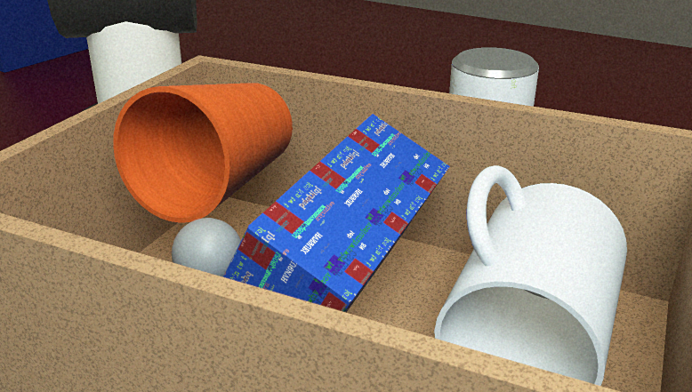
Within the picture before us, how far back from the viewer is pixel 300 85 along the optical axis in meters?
0.52

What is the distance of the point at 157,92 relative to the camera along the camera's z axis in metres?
0.39

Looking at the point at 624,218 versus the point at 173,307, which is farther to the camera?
the point at 624,218

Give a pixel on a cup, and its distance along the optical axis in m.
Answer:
(189, 147), 0.463 m

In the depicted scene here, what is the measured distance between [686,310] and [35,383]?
341 millimetres

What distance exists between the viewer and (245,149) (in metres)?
0.40

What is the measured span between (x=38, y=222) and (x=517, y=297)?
0.30 meters

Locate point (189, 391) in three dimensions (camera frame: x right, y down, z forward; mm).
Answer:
(-71, 89, 322)

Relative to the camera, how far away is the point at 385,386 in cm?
26.8

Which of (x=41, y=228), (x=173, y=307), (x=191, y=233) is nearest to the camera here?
(x=173, y=307)

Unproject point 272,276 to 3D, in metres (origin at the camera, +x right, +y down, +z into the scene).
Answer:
(-0.037, 0.041, 0.356)

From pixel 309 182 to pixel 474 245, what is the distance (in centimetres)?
9.6

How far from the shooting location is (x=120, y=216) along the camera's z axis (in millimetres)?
495

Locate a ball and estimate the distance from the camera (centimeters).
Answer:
[205,245], 38.1 centimeters

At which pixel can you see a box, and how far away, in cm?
(339, 219), 38.2 cm

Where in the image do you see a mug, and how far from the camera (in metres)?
(546, 260), 0.364 metres

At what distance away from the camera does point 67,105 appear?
2706 mm

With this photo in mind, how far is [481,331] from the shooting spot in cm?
42.7

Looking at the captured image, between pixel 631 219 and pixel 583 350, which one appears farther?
pixel 631 219

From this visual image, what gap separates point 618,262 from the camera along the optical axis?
0.41m

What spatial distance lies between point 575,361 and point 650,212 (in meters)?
0.12
